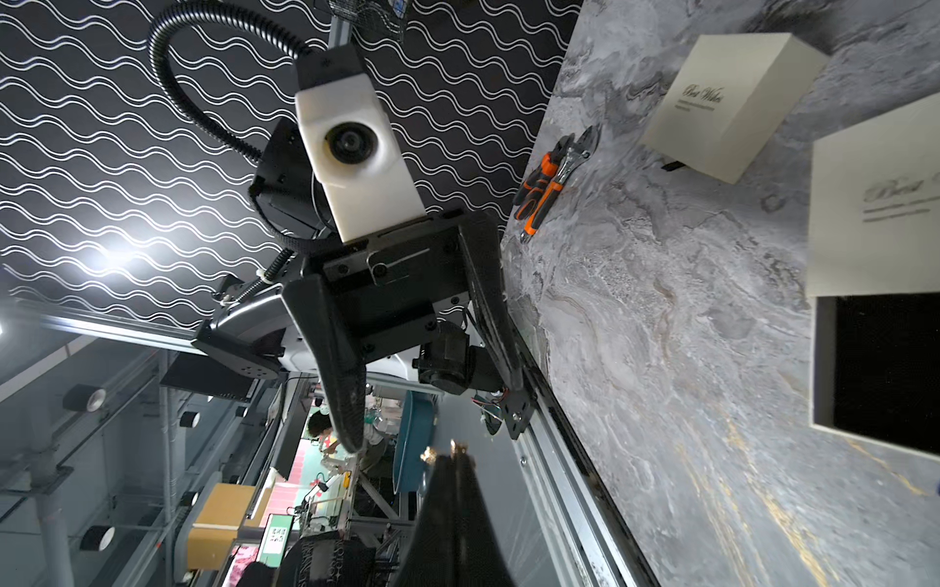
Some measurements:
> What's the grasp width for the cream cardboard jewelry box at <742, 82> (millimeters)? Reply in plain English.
The cream cardboard jewelry box at <742, 82> is roughly 85 mm across.
